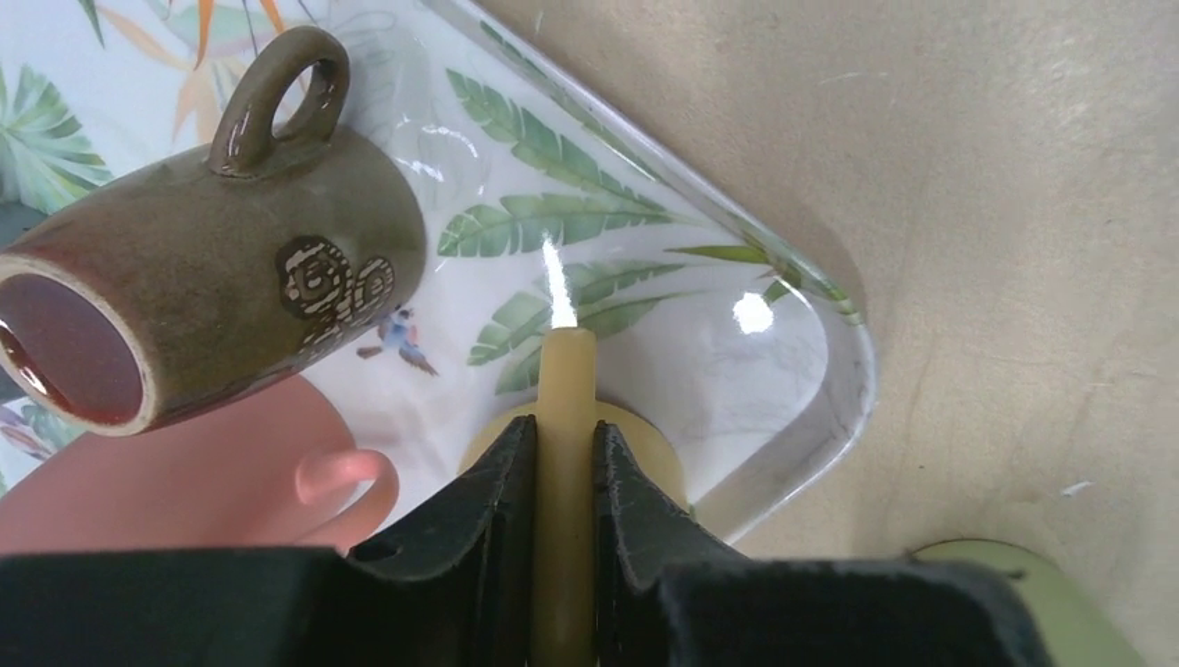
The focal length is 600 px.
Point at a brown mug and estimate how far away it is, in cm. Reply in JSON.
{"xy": [209, 300], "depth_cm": 12.2}
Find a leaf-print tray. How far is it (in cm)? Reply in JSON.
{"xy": [834, 374], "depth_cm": 17.5}
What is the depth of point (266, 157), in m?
0.142
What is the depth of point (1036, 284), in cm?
15.6
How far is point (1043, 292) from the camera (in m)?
0.156
